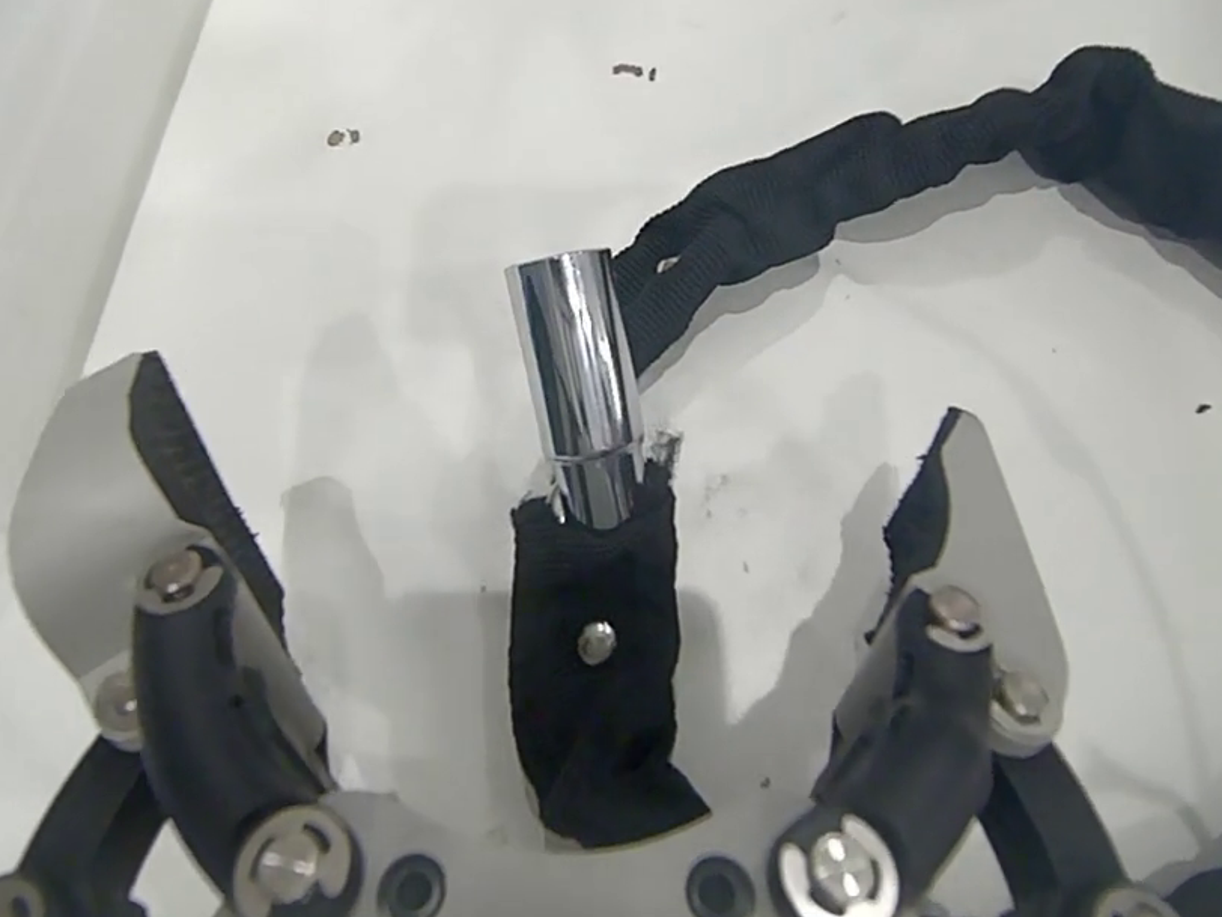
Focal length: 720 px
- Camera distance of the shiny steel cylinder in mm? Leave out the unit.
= 117
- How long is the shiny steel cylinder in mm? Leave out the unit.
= 45
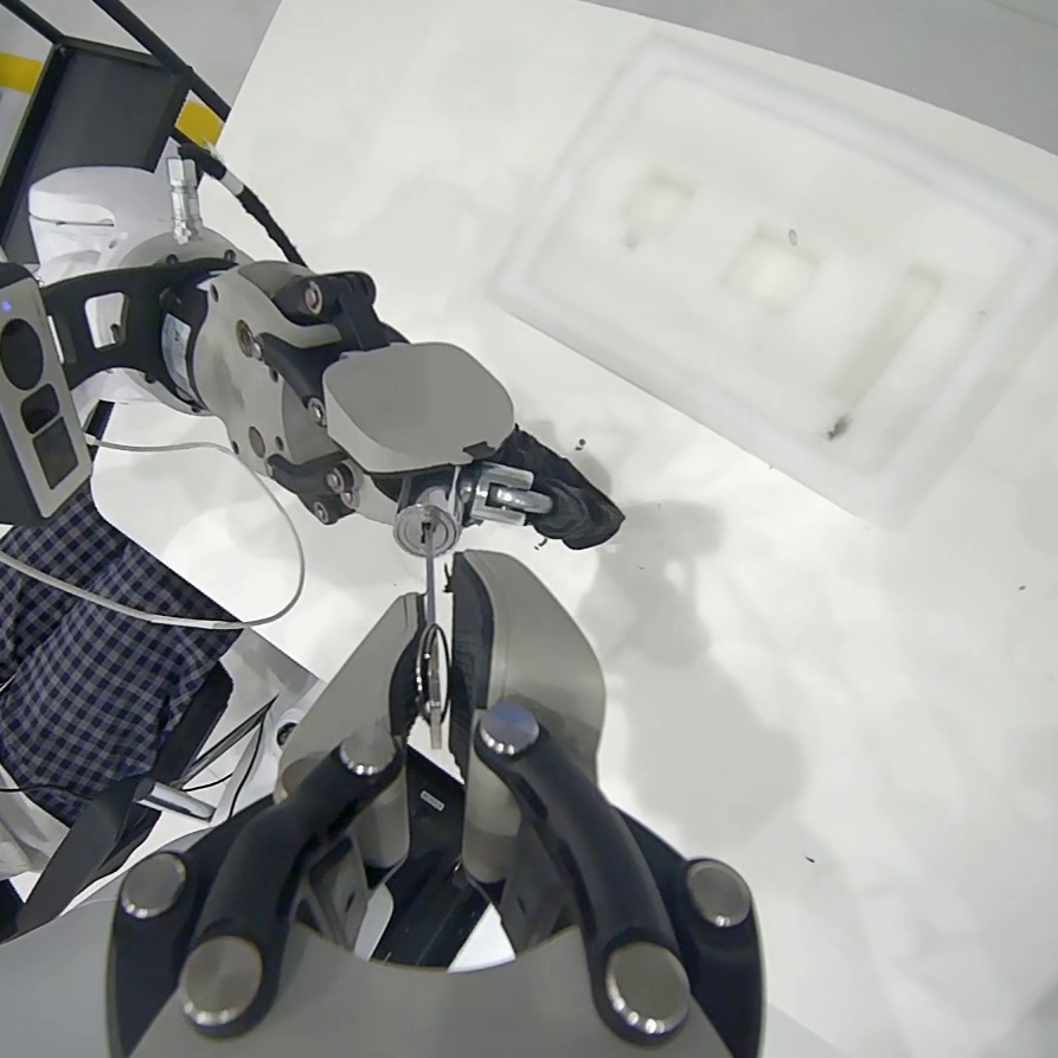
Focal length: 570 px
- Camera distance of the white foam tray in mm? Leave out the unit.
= 360
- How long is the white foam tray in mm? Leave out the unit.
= 340
